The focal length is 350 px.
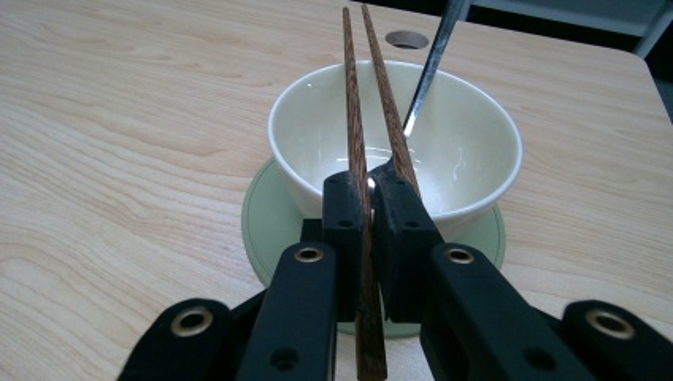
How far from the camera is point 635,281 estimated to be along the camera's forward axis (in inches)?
7.52

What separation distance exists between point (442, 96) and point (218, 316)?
18.4 cm

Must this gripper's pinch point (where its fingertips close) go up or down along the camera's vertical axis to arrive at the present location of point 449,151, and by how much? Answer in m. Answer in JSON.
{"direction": "up", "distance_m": 0.030}

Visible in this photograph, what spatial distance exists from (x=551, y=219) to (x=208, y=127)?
0.833 ft

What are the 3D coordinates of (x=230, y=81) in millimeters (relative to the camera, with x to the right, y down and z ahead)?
(-98, -101, 322)

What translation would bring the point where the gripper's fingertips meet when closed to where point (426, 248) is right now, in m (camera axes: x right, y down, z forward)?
(0.011, 0.006, -0.036)

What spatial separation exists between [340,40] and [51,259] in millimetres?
328

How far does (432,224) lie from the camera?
78 millimetres

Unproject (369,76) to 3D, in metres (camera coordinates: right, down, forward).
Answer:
(0.020, -0.069, 0.210)

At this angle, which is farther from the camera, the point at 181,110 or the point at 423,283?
the point at 181,110

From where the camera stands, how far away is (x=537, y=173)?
24.7 cm

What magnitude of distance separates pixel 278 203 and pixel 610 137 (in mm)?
272

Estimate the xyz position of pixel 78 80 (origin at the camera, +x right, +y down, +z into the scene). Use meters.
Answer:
(-0.237, -0.102, 0.316)

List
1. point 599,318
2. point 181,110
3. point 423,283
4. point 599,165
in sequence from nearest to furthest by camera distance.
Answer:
point 599,318
point 423,283
point 599,165
point 181,110

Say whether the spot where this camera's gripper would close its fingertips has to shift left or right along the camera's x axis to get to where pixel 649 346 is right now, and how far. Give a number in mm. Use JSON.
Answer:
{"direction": "right", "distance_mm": 39}

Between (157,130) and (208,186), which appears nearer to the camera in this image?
(208,186)

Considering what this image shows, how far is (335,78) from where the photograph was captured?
0.203m

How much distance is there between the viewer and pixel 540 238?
20.9cm

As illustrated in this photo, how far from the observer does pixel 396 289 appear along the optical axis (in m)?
0.079

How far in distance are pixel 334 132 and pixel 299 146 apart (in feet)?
0.107

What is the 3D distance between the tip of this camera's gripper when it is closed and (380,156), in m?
0.121

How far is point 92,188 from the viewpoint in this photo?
0.743 feet

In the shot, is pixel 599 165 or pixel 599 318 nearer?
pixel 599 318

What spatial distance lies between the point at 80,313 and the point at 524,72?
0.408 meters

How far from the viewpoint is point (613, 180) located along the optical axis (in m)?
0.245

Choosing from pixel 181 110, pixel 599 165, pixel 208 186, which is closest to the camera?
pixel 208 186

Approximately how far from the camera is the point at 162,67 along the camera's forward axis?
336mm
